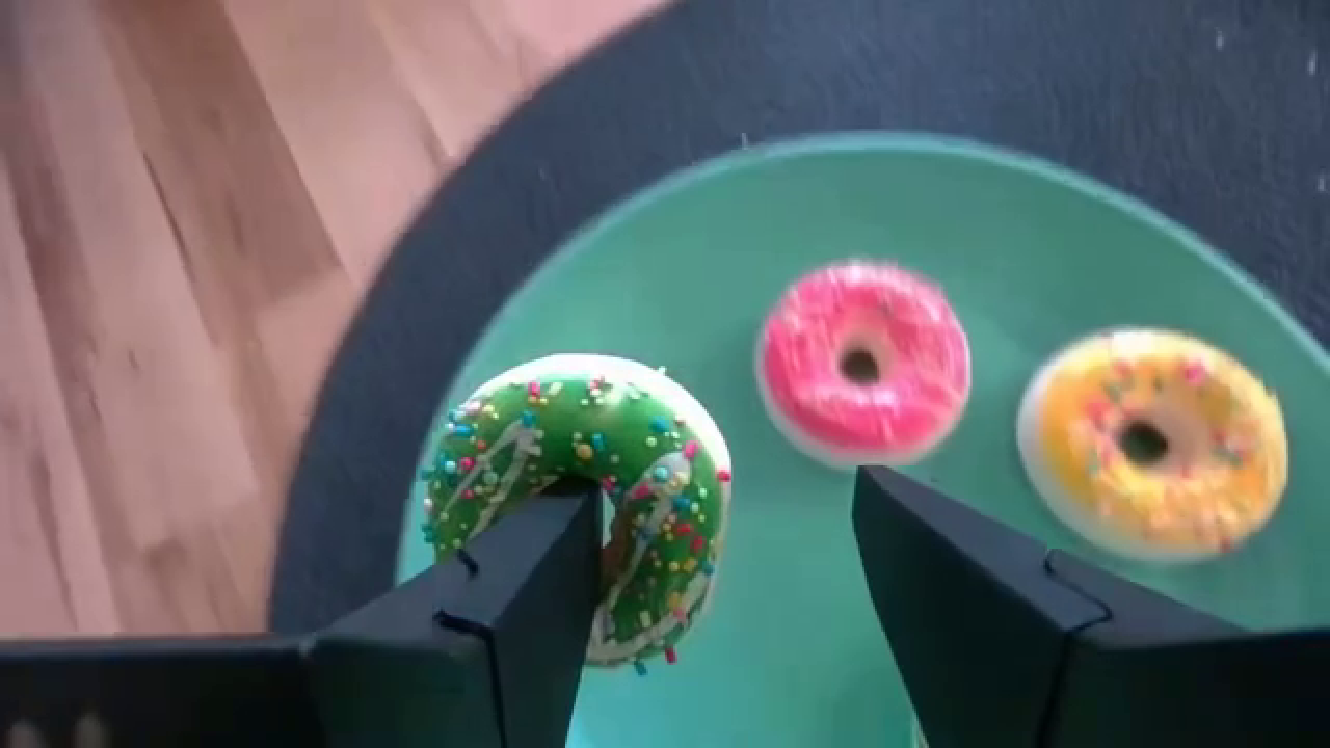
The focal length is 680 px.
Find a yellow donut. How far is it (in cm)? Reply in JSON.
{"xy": [1152, 439], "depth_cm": 15.3}
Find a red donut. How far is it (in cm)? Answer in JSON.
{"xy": [861, 345], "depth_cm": 16.3}
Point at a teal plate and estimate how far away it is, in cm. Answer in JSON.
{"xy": [1060, 262], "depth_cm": 17.0}
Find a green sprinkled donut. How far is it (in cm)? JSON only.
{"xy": [578, 414], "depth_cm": 9.7}
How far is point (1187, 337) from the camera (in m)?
0.158
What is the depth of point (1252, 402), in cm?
14.2
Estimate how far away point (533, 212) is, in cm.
20.4
